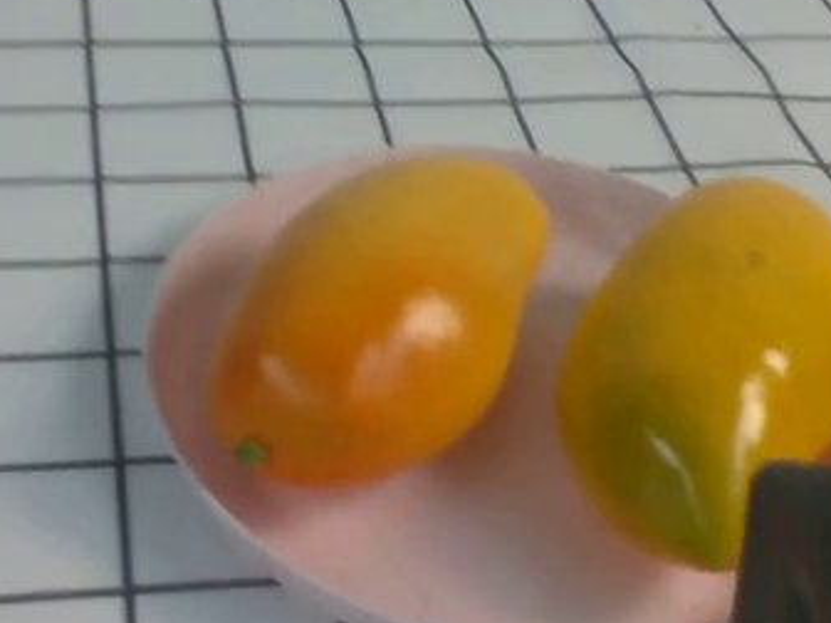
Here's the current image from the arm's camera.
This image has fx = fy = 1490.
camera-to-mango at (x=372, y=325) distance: 13.2 in.
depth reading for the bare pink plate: 13.9 in.
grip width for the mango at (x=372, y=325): 2.6 in.
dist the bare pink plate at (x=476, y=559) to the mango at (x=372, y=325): 2.5 in.
